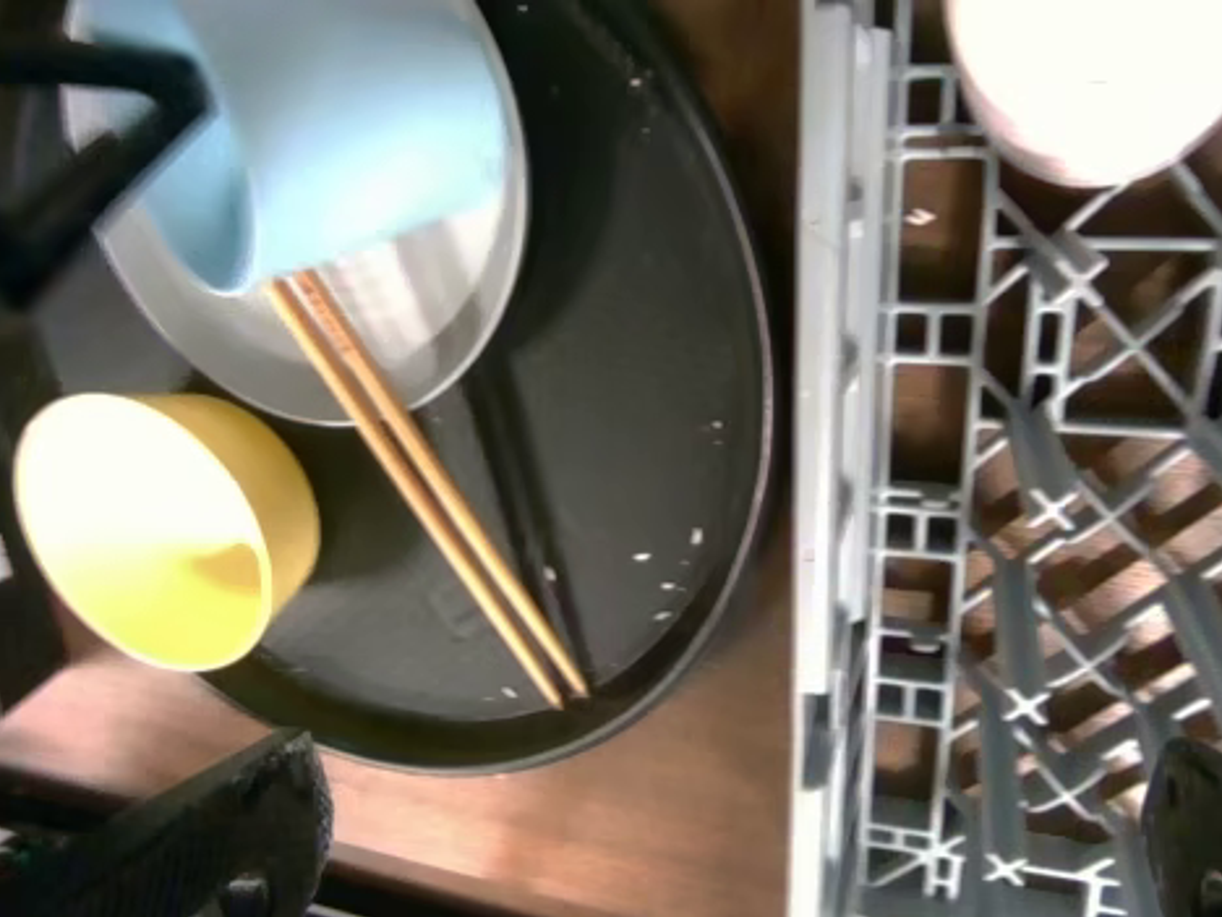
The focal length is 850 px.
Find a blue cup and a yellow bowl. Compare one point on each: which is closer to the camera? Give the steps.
Blue cup: at (345, 147), depth: about 22.9 cm
Yellow bowl: at (160, 484), depth: about 37.9 cm
Compare the depths: 22.9 < 37.9
Closer: blue cup
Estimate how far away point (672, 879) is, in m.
0.393
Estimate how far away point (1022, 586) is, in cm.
26.4
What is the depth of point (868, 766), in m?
0.328
